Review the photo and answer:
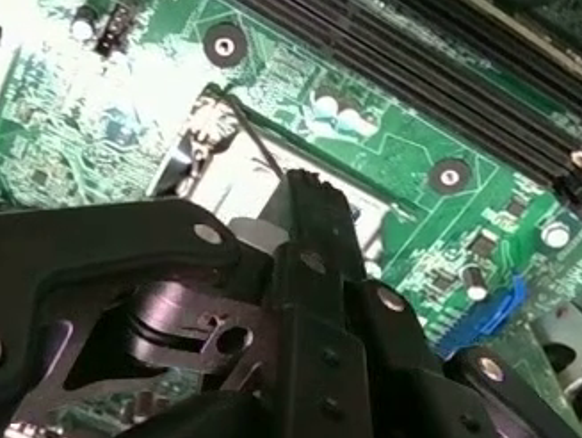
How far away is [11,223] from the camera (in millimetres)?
91

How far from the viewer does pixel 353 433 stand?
0.267 ft

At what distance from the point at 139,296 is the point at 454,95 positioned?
120 mm

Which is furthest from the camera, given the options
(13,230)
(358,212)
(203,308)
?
(358,212)

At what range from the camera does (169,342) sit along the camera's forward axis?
0.111 meters

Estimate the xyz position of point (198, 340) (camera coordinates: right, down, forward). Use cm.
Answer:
(-1.5, 2.0, 11.5)

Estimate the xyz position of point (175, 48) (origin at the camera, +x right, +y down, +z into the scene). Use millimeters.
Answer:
(-32, -46, 193)

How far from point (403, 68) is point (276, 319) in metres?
0.113

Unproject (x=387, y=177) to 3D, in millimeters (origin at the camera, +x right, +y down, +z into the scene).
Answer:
(28, -12, 210)

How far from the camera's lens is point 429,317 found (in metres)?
0.234

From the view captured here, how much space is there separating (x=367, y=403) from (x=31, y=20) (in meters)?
0.151

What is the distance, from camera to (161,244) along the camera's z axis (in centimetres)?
10.5

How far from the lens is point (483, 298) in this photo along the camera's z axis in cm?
22.8

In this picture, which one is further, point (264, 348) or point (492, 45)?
point (492, 45)

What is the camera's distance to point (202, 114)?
20.1 centimetres

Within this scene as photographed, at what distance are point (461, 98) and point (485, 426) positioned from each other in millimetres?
120

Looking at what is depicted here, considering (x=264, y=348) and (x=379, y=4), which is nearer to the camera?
(x=264, y=348)

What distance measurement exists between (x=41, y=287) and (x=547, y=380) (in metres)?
0.147

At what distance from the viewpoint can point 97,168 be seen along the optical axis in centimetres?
21.1

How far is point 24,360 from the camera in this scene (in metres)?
0.072

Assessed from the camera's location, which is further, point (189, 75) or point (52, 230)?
point (189, 75)

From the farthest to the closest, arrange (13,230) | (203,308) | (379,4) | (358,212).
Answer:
1. (358,212)
2. (379,4)
3. (203,308)
4. (13,230)

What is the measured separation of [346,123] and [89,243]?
11.8 cm
